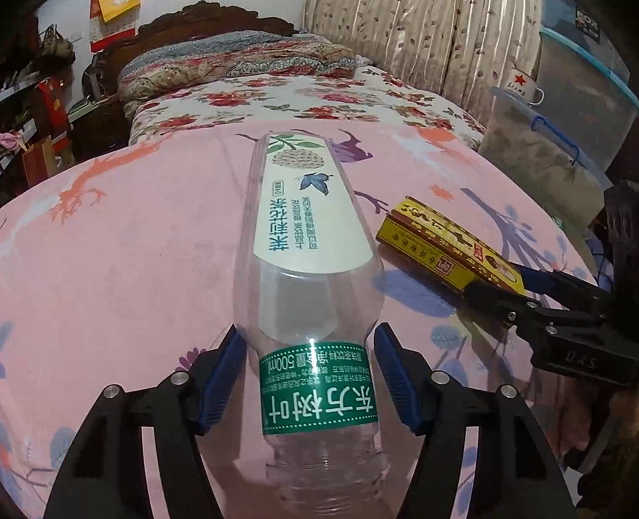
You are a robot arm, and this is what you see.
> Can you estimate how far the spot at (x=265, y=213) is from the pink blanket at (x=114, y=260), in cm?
13.8 cm
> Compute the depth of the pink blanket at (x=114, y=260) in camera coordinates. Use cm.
14.2 cm
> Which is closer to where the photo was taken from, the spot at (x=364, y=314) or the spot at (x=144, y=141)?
the spot at (x=364, y=314)
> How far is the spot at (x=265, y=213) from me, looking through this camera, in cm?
10.4 cm
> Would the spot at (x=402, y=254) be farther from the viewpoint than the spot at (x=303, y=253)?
yes
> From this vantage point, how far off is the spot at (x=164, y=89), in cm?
78.4 cm
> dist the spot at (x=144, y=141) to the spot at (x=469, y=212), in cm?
48.6 cm
